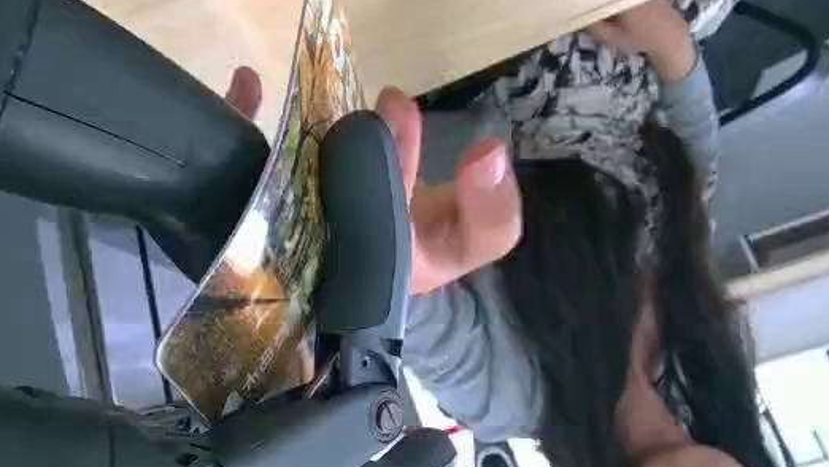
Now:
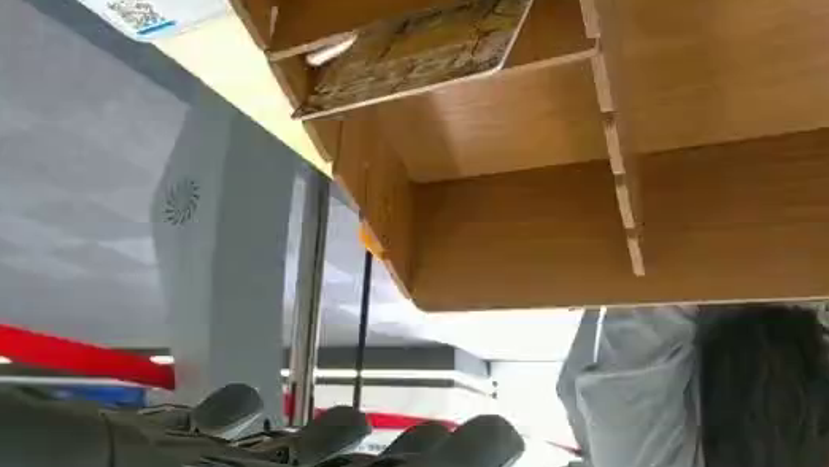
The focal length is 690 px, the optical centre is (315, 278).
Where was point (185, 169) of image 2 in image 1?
out of view
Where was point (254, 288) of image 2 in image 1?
[13, 332]
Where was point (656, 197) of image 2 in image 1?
out of view
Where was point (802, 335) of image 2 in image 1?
[579, 181]
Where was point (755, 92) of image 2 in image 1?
out of view
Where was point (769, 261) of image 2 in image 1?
out of view
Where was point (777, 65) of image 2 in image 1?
out of view
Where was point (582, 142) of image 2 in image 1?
out of view
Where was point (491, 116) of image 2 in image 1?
out of view
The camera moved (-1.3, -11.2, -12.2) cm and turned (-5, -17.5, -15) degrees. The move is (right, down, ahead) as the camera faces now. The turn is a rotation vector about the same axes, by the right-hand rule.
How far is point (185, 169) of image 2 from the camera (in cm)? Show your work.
Match in image 1: out of view, so can't triangulate
Depth ≈ 134.2 cm
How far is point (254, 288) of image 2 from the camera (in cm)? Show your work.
Match in image 1: (13, 332)
Lens distortion: small
Corrected for the turn = (13, 332) rotated by (5, 17.5, 15) degrees = (243, 223)
Parallax in y = 223 - 288 = -65 px
Pixels from centre = 223 - 278 = -55 px
Depth = (focal length × move down - pixels from centre × move ahead) / parallax = (690 × (-11.2) - (-55) × (-12.2)) / (-65) = (-7728 - 671) / (-65) = -8399 / (-65) = 129.2 cm
